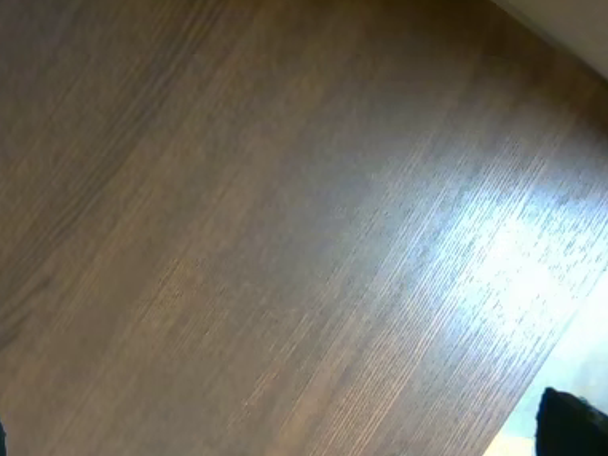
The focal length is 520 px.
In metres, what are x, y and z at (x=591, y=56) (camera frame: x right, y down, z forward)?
(0.232, -0.140, 0.449)

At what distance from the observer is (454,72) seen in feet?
1.447

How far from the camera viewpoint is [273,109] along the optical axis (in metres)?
0.413

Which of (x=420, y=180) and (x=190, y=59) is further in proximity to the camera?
(x=420, y=180)

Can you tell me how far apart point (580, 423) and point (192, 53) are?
381mm

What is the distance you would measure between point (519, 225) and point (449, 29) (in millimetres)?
173

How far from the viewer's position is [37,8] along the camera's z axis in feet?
1.235

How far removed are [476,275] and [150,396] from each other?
287 millimetres

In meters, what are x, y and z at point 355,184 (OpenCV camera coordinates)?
(0.040, -0.035, 0.429)

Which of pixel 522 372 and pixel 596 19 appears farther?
pixel 522 372

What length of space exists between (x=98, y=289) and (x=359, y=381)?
227 millimetres

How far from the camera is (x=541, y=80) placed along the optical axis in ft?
1.496

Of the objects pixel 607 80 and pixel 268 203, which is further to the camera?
pixel 607 80

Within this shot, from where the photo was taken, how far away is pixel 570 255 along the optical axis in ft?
1.531

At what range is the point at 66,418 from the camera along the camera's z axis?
391 mm

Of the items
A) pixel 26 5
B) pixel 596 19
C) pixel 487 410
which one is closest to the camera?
pixel 26 5

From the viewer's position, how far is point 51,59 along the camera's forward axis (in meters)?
0.379

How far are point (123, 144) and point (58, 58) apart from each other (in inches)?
3.22

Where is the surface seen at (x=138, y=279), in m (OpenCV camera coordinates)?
(-0.131, 0.041, 0.397)

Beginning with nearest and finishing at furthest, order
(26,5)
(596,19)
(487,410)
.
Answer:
(26,5)
(596,19)
(487,410)

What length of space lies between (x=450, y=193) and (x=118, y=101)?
10.95 inches

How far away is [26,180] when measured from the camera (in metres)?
0.378

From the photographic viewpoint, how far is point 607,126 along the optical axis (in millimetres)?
468
